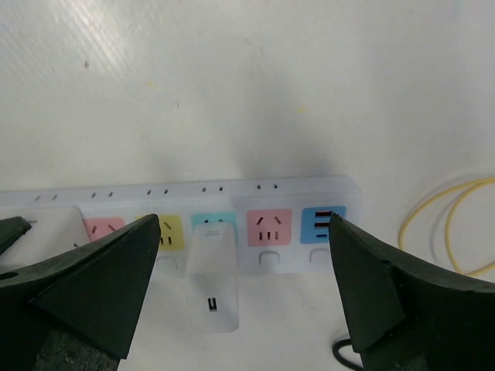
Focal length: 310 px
### If the fingers spread to 8 centimeters, is the plug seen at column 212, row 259 narrow enough for them?
Yes.

### Looking through the camera, how would the plug seen at column 212, row 259 have to move, left/right, up/down and forward/back, to end up at the power strip seen at column 279, row 216? In centimeters, please. Roughly is fine.
right by 5, up by 2 and forward by 4

